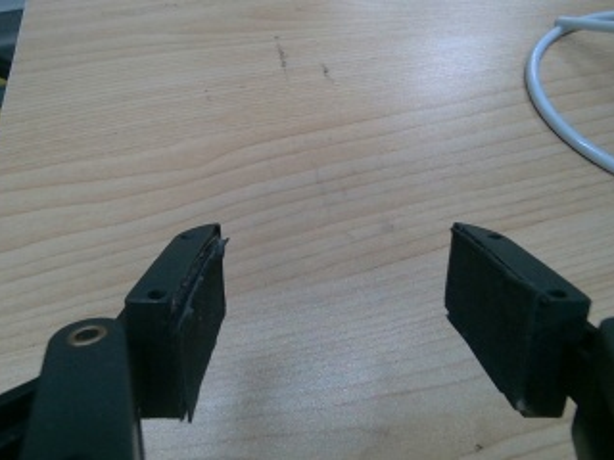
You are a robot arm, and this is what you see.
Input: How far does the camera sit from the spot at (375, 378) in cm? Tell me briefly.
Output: Roughly 13.4 cm from the viewpoint.
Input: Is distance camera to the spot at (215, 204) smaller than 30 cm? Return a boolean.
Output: True
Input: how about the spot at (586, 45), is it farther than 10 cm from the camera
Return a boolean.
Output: True
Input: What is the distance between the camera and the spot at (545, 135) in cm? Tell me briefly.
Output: 19.2 cm.
